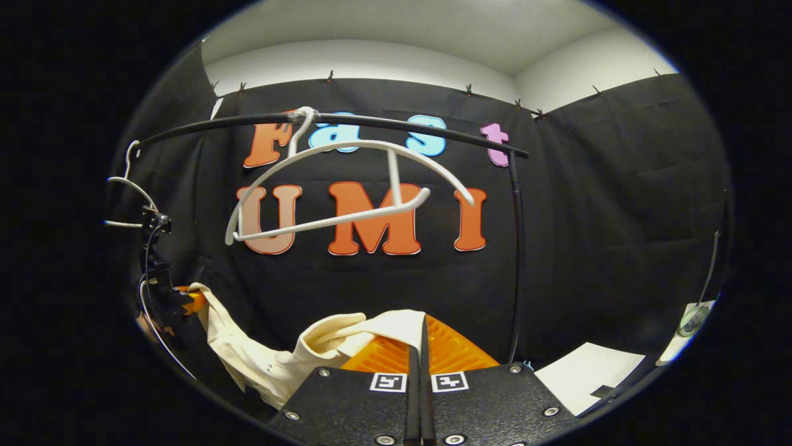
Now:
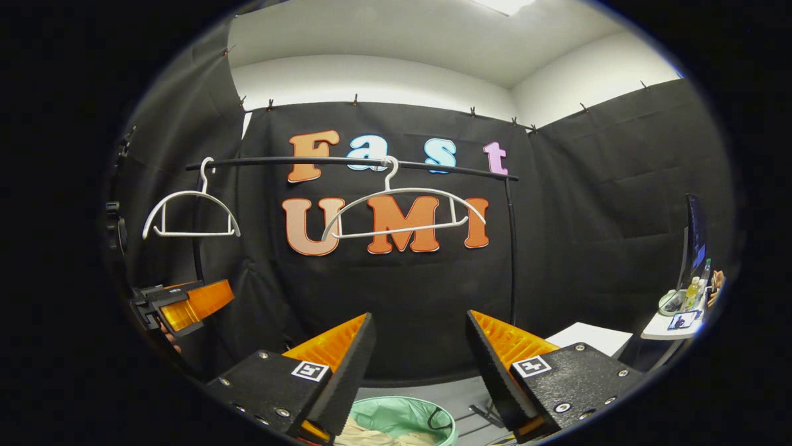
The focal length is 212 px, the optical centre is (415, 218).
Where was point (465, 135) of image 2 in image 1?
[459, 113]
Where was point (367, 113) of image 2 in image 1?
[342, 89]
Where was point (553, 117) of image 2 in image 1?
[563, 101]
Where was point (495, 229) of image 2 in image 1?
[494, 229]
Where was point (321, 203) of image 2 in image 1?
[276, 191]
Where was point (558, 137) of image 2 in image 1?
[570, 123]
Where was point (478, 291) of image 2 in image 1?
[470, 303]
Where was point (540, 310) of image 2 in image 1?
[546, 327]
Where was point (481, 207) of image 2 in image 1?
[477, 200]
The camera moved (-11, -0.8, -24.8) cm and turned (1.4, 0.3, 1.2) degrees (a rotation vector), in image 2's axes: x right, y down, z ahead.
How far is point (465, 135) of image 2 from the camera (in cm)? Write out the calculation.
In image 1: (459, 113)
Lens distortion: too large to triangulate
Estimated depth ≈ 130.7 cm
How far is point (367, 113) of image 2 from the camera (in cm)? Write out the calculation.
In image 1: (342, 89)
Lens distortion: too large to triangulate
Estimated depth ≈ 114.5 cm
